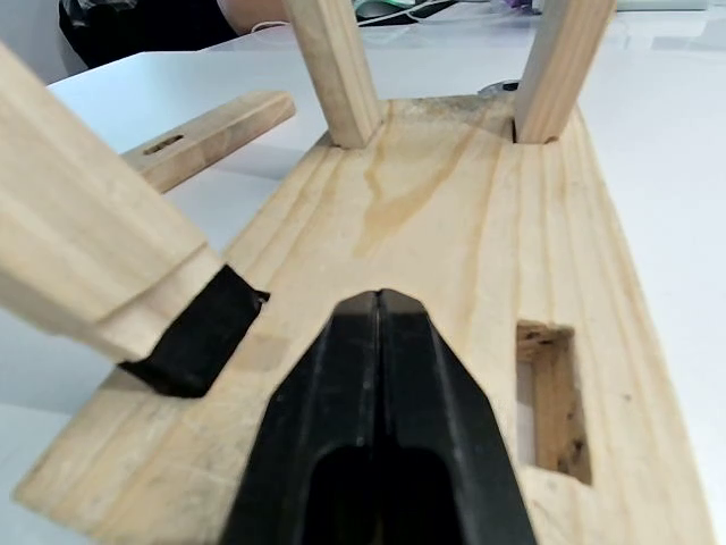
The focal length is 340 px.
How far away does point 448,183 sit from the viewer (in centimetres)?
15.5

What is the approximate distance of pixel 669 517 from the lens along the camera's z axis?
0.07 m

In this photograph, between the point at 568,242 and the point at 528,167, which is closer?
the point at 568,242

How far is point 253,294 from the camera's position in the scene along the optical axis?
112 millimetres

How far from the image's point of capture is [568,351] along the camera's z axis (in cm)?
9.1

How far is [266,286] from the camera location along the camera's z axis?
121 mm

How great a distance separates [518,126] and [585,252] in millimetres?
87

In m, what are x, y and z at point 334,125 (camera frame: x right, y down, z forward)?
(-0.017, -0.083, 0.175)

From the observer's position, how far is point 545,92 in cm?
14.8

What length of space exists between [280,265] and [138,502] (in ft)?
0.26

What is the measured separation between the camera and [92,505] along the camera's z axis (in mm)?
78

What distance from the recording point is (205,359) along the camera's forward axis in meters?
0.09

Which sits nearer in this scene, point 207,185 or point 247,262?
point 247,262

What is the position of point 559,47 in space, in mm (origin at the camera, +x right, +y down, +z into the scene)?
(75, -95, 134)

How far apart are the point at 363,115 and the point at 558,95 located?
0.09 metres

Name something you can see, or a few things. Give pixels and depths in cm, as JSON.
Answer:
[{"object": "seat board", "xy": [420, 193], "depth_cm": 15.2}]

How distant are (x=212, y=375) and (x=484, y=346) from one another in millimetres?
75

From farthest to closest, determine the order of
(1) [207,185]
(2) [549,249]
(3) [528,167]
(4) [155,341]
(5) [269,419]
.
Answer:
(1) [207,185] > (3) [528,167] > (2) [549,249] > (4) [155,341] > (5) [269,419]
